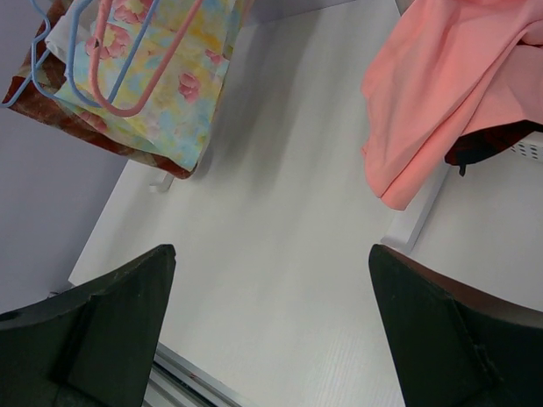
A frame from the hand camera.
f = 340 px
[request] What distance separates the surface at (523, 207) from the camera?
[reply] about 359 mm
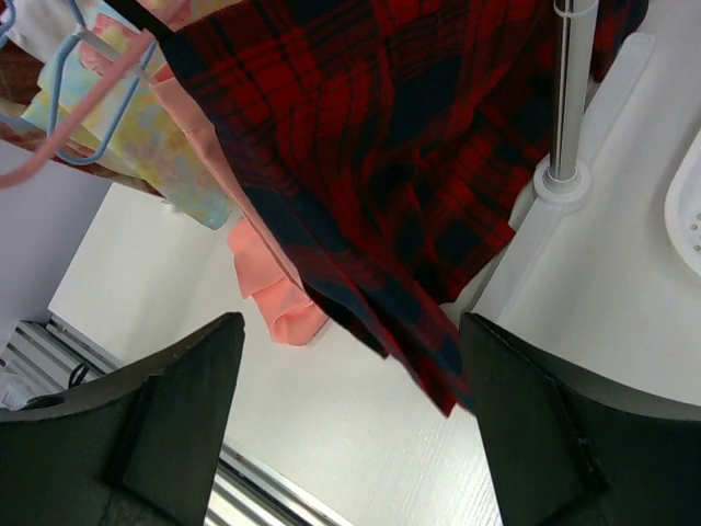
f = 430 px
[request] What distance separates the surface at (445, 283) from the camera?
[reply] about 475 mm
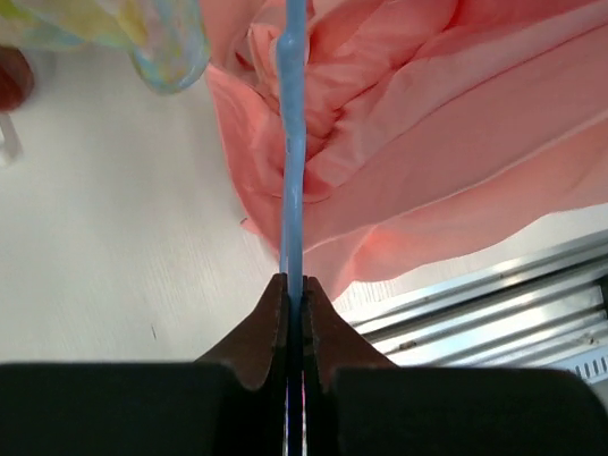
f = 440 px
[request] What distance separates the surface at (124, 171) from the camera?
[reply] about 447 mm
